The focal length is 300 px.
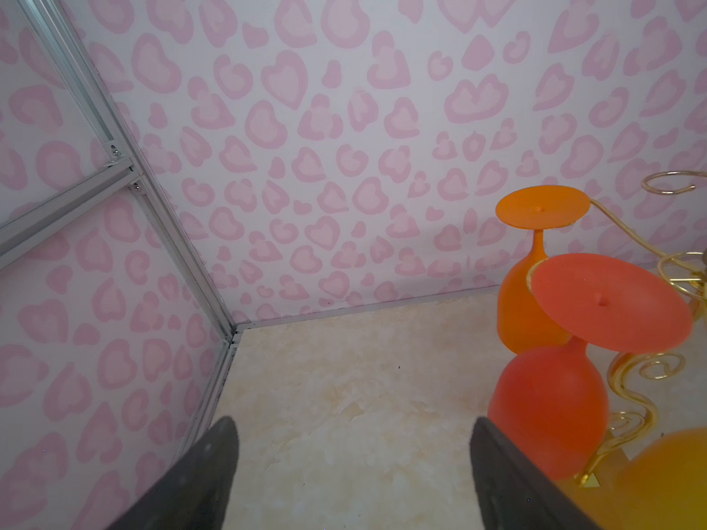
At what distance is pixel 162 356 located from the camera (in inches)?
21.98

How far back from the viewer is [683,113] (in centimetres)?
50.8

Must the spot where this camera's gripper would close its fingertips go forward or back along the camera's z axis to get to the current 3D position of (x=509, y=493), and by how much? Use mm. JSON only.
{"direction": "back", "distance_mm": 23}

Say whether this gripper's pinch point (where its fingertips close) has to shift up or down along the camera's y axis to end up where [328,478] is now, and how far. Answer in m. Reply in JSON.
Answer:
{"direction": "down", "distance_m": 0.247}

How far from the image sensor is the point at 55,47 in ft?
1.361

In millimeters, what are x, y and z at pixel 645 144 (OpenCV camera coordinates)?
(521, -201, 535)

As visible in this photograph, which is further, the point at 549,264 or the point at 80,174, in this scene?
the point at 80,174

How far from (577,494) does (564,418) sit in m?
0.247

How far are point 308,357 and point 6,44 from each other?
614 mm

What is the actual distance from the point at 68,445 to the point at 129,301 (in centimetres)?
20.3

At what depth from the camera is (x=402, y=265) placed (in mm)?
671

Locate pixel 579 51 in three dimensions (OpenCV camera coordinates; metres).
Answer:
(0.350, -0.309, 0.462)

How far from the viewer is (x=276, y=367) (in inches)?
24.19

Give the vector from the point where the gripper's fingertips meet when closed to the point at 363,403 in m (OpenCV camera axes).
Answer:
(0.019, 0.177, 0.427)

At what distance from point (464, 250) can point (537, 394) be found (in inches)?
17.90

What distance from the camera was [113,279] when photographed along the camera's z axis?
1.572ft

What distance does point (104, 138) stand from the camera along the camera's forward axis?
0.481m

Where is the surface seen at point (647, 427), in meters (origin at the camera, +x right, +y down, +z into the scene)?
(0.289, 0.149, 0.294)

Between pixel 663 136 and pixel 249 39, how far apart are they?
0.715 metres

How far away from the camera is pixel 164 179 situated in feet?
1.821

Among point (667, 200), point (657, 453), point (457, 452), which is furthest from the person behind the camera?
point (667, 200)

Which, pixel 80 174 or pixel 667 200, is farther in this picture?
pixel 667 200

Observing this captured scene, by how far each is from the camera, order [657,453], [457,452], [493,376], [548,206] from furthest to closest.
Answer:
1. [493,376]
2. [457,452]
3. [548,206]
4. [657,453]

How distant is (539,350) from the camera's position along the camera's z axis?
242 mm

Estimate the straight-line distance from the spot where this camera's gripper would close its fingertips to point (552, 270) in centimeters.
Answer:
17.7

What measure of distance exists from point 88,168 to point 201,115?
18.7cm
